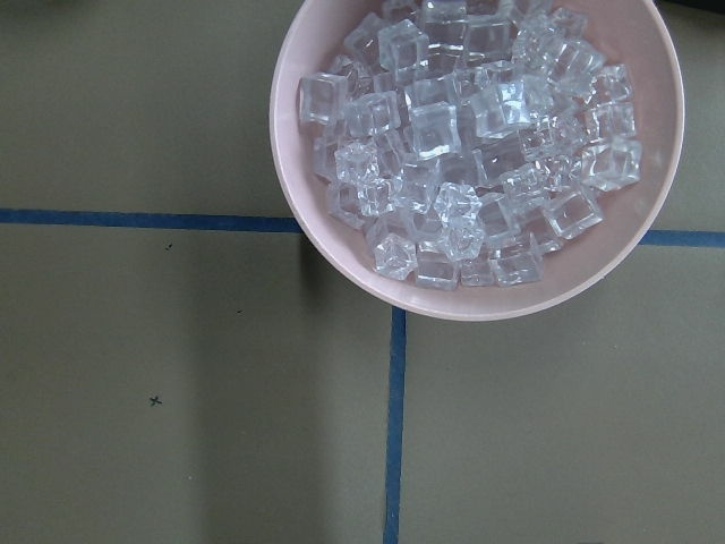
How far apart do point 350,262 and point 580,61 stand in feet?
0.54

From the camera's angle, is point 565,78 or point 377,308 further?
point 377,308

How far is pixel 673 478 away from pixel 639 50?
278mm

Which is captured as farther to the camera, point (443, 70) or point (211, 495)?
point (211, 495)

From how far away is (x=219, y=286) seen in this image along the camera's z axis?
361 millimetres

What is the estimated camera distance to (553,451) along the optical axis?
35.8 centimetres

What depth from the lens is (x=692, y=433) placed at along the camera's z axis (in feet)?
1.16

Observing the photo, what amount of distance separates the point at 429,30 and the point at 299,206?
12.4 cm

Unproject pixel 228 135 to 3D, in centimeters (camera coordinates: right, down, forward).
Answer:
(-9.2, -9.2, 35.7)

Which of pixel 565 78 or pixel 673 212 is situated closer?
pixel 565 78

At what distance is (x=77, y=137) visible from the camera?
0.36 m

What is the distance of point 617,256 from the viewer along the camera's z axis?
25.7 cm

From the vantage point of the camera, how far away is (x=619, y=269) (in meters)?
0.35

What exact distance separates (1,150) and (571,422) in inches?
17.13

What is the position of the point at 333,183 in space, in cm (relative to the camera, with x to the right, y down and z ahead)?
(-1.7, -5.0, 29.8)

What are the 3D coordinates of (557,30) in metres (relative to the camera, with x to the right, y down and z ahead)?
(0.105, -0.130, 0.284)

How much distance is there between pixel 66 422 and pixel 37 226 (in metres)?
0.14

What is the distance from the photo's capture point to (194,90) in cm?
35.7

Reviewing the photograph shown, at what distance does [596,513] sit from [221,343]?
0.28 meters

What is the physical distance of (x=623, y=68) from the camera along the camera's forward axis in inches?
11.04

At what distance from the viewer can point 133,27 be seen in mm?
357
